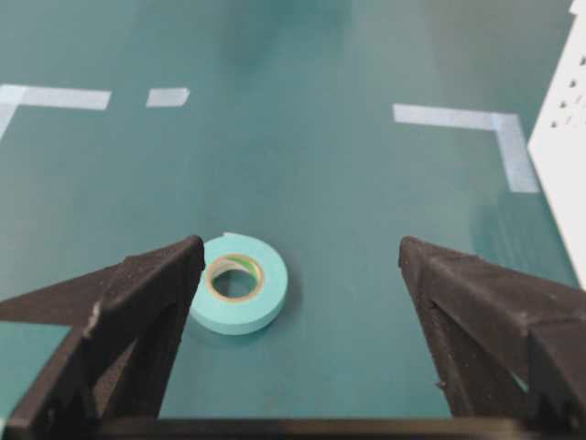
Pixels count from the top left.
Depth comparison of point [371, 179] and point [210, 38]: the farther is point [210, 38].
Measured from the camera, point [319, 89] is 16 in away.
Point [533, 80] and point [543, 132] sit about 4 in from each other.
Relative to the camera, point [433, 376] sits at a depth of 11 in.
Between point [533, 80] and point [464, 234], the greater distance from the camera belongs to point [533, 80].
Point [543, 132] appears at a camera distance of 14 in.
The estimated distance from point [433, 376] to point [371, 179] is 5 in.
